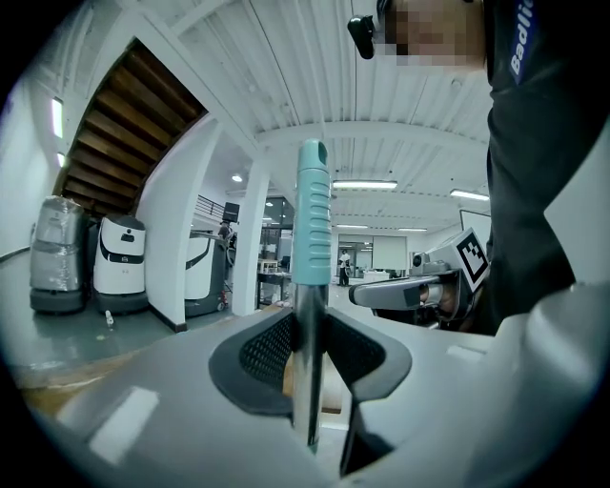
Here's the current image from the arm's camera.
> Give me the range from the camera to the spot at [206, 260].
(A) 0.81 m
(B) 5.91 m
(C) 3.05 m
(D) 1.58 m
D
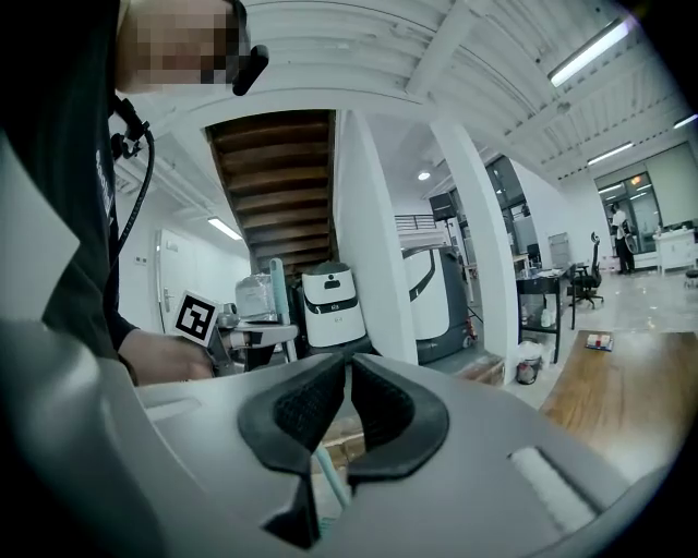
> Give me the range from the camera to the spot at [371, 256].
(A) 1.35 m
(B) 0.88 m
A
